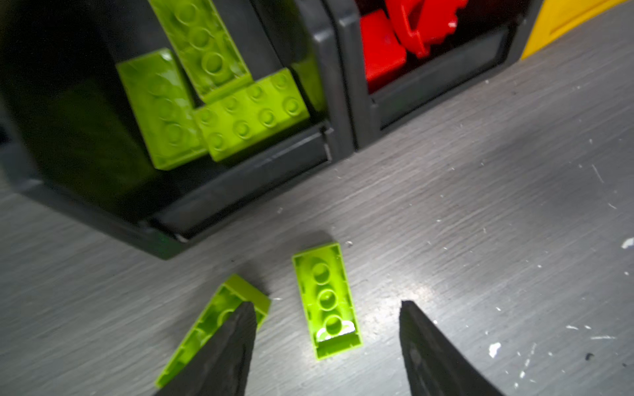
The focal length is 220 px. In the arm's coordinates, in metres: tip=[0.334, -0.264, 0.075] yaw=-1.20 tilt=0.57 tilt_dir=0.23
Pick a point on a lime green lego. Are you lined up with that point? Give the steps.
Lime green lego: pixel (324, 289)
Spot straight below the gripper: (316, 281)
Error right in the image ≈ 0.005 m
Error up in the image ≈ -0.005 m
Image right, in the arm's axes = (cos(yaw), sin(yaw)) = (cos(-1.20), sin(-1.20)) = (0.362, -0.932)
Image up, in the arm's axes = (-sin(yaw), cos(yaw)) = (0.932, 0.362)
Move = error right × image right + error up × image up = 0.005 × (0.362, -0.932) + (-0.005) × (0.932, 0.362) = (-0.003, -0.006) m
New position = tip + move = (0.334, -0.264) + (-0.003, -0.006) = (0.331, -0.270) m
Distance to move = √((-0.003)² + (-0.006)²) = 0.007 m
Lined up (within 0.02 m)? 0.007 < 0.02, so yes
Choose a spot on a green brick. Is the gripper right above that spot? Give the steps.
Green brick: pixel (150, 76)
Spot straight below the gripper: (316, 281)
Error right in the image ≈ -0.103 m
Error up in the image ≈ 0.119 m
Image right, in the arm's axes = (cos(yaw), sin(yaw)) = (cos(-1.20), sin(-1.20)) = (0.362, -0.932)
Image up, in the arm's axes = (-sin(yaw), cos(yaw)) = (0.932, 0.362)
Move = error right × image right + error up × image up = -0.103 × (0.362, -0.932) + 0.119 × (0.932, 0.362) = (0.074, 0.139) m
New position = tip + move = (0.334, -0.264) + (0.074, 0.139) = (0.408, -0.125) m
Distance to move = √(0.074² + 0.139²) = 0.157 m
Lined up (within 0.02 m)? 0.157 ≥ 0.02, so no
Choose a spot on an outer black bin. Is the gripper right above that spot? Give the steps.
Outer black bin: pixel (73, 154)
Spot straight below the gripper: (316, 281)
Error right in the image ≈ -0.107 m
Error up in the image ≈ 0.065 m
Image right, in the arm's axes = (cos(yaw), sin(yaw)) = (cos(-1.20), sin(-1.20)) = (0.362, -0.932)
Image up, in the arm's axes = (-sin(yaw), cos(yaw)) = (0.932, 0.362)
Move = error right × image right + error up × image up = -0.107 × (0.362, -0.932) + 0.065 × (0.932, 0.362) = (0.022, 0.123) m
New position = tip + move = (0.334, -0.264) + (0.022, 0.123) = (0.356, -0.141) m
Distance to move = √(0.022² + 0.123²) = 0.125 m
Lined up (within 0.02 m)? 0.125 ≥ 0.02, so no
